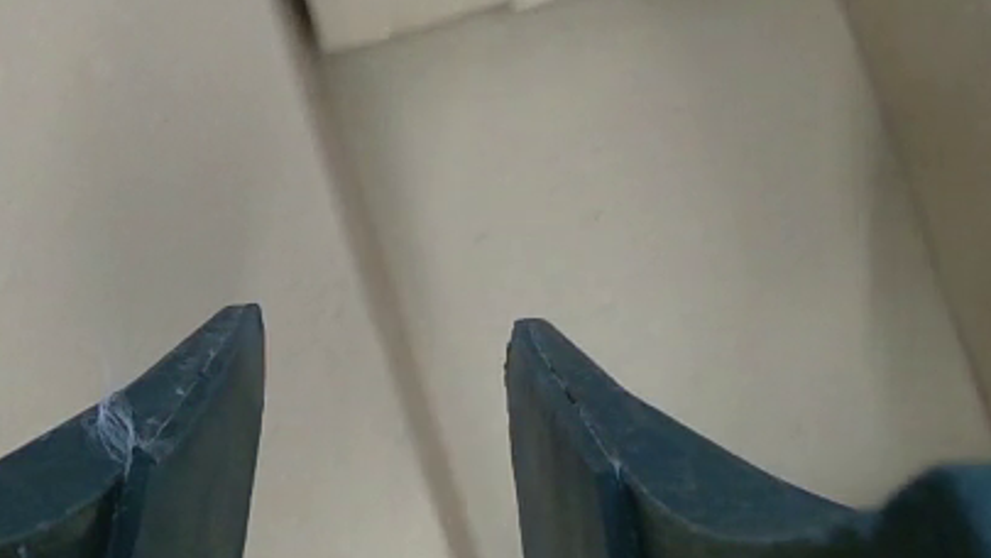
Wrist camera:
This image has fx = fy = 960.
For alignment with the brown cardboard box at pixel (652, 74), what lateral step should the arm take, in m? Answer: About 0.089 m right, I think.
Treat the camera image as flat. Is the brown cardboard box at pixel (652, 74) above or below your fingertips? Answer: The brown cardboard box at pixel (652, 74) appears above the fingertips in the camera image.
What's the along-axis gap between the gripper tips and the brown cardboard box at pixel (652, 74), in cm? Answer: Still 15.7 cm.
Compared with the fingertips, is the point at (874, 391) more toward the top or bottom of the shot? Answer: The point at (874, 391) is closer to the bottom edge than the fingertips.
